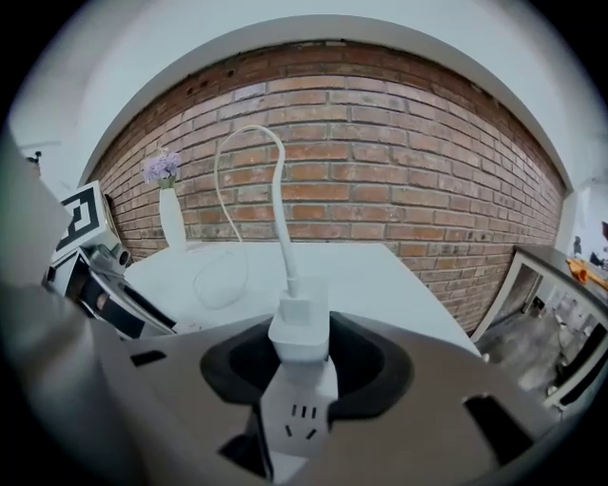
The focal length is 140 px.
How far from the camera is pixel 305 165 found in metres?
0.39

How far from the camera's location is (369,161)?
36.6 centimetres

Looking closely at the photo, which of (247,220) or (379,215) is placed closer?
(379,215)

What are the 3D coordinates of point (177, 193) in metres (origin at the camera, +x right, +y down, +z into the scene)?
(-0.520, -0.203, 0.463)

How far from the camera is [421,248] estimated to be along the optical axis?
431 millimetres

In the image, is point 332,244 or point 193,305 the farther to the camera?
point 332,244

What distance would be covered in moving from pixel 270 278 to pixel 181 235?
0.38 meters

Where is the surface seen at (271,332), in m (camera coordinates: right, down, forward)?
(-0.020, 0.056, 0.080)

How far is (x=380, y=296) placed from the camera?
0.21m

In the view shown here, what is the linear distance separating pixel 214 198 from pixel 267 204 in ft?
0.68

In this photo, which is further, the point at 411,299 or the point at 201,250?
the point at 201,250

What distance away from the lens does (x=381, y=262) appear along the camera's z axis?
318 millimetres

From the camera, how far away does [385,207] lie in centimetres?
40.4

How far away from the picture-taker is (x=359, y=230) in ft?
1.43

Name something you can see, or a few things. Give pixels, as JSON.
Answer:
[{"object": "charger", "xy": [303, 328]}, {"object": "cable", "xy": [277, 191]}, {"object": "strip", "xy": [297, 419]}]

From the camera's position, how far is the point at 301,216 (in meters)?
0.44

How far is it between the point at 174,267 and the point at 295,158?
0.47 metres

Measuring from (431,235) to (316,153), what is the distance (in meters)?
0.48
